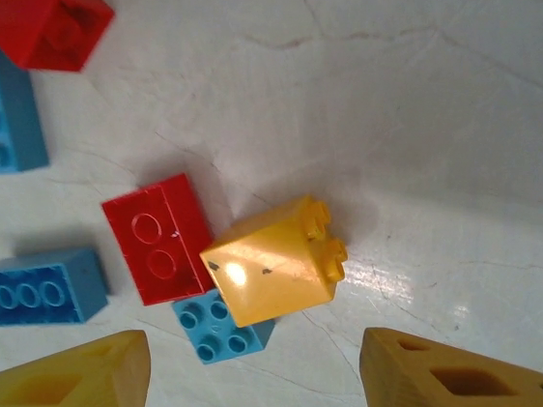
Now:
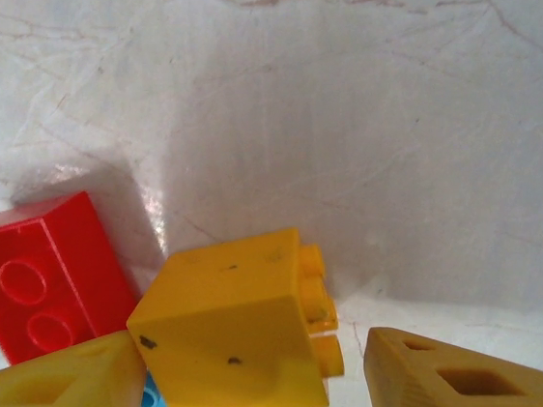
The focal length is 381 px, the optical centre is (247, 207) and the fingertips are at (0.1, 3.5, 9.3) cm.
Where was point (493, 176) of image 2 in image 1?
[459, 143]
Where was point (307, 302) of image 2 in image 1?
[307, 228]
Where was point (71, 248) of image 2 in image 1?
[177, 206]
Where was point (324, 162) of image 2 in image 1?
[337, 144]
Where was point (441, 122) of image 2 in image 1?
[415, 108]
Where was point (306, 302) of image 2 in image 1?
[306, 227]
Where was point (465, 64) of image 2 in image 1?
[425, 68]
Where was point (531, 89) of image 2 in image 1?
[475, 80]
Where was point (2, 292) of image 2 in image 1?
[134, 236]
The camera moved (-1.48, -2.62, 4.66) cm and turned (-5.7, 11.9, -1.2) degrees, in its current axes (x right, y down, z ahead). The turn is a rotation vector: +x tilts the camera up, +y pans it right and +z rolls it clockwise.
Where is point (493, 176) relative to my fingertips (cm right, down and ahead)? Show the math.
Match in image 1: (459, 143)
Lens distortion: small
Without the rotation = (459, 143) rotated by (5.7, -11.9, 1.2) degrees = (369, 114)
Disparity in x = 369 − 493 = -124 px
Pixels from centre = 369 − 247 = 122 px
Depth = (focal length × move right − pixels from centre × move ahead) ÷ disparity = (381 × (-1.48) − 122 × 4.66) ÷ (-124) = (-563.88 − 568.52) ÷ (-124) = -1132.4 ÷ (-124) = 9.1 cm
Right of the camera = (x − centre x) × depth ÷ focal length = (493 − 247) × 9.1 ÷ 381 = 5.9 cm
Down from the camera = (y − centre y) × depth ÷ focal length = (176 − 207) × 9.1 ÷ 381 = -0.7 cm
Offset = (right, down, depth) − fingertips = (5.9, -0.7, 9.1) − (0.1, 3.5, 9.3) = (5.8, -4.2, -0.2) cm
Between the fingers? no
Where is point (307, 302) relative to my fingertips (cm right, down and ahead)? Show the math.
Match in image 1: (307, 228)
Lens distortion: small
Without the rotation = (307, 228) rotated by (5.7, -11.9, 1.2) degrees = (227, 190)
Disparity in y = 190 − 302 = -112 px
Pixels from centre = 190 − 207 = -17 px
Depth = (focal length × move down − pixels from centre × move ahead) ÷ disparity = (381 × (-2.62) − (-17) × 4.66) ÷ (-112) = (-998.22 − (-79.22)) ÷ (-112) = -919 ÷ (-112) = 8.2 cm
Right of the camera = (x − centre x) × depth ÷ focal length = (307 − 247) × 8.2 ÷ 381 = 1.3 cm
Down from the camera = (y − centre y) × depth ÷ focal length = (302 − 207) × 8.2 ÷ 381 = 2.0 cm
Offset = (right, down, depth) − fingertips = (1.3, 2.0, 8.2) − (0.1, 3.5, 9.3) = (1.2, -1.5, -1.1) cm
Between the fingers? maybe
